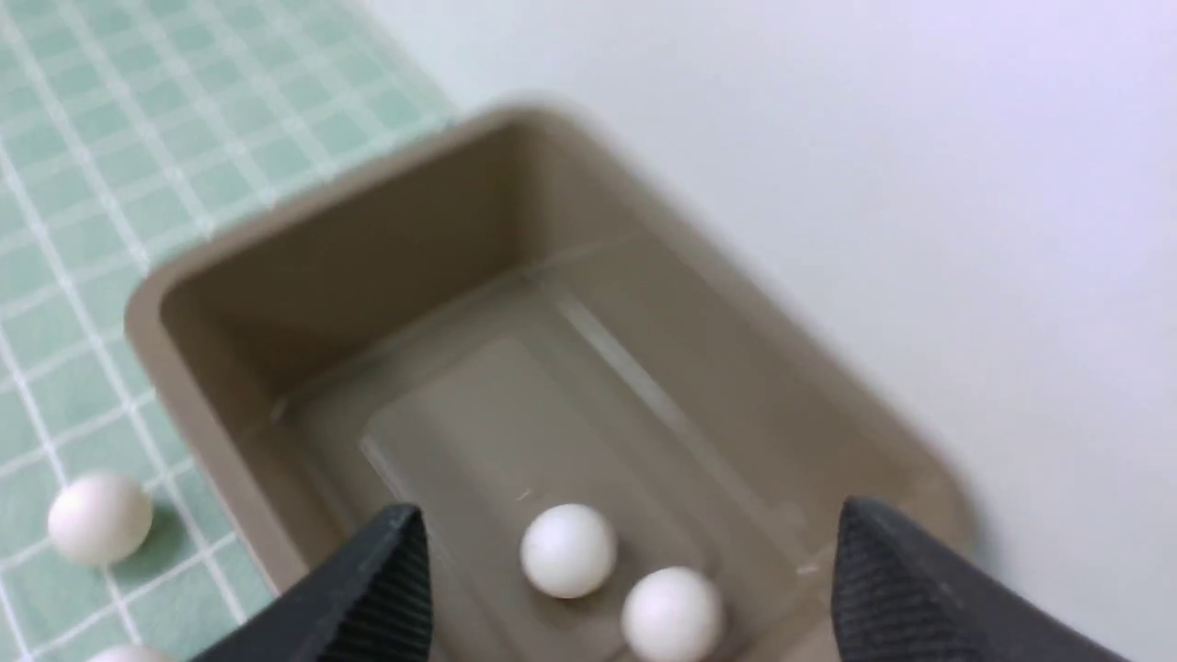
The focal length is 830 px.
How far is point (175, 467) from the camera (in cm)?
39.8
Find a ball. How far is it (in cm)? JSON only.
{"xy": [570, 539], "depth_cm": 35.5}
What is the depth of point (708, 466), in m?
0.413
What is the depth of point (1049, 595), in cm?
32.4
